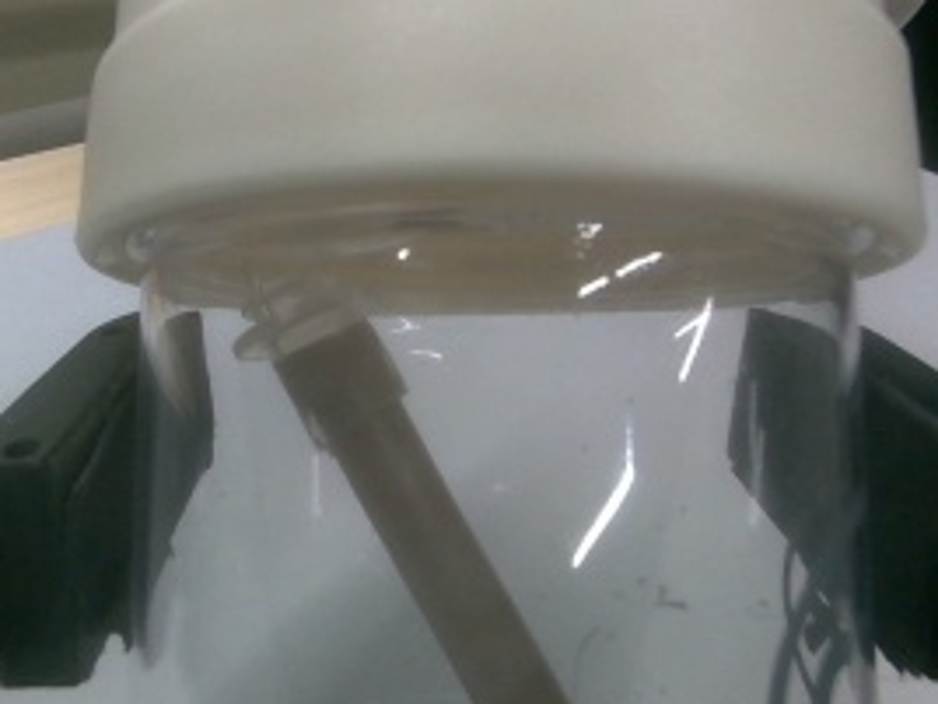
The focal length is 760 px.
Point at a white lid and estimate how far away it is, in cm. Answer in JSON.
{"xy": [526, 36], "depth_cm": 5.5}
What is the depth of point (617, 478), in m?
0.06
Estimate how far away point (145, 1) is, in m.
0.07
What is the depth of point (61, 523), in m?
0.07
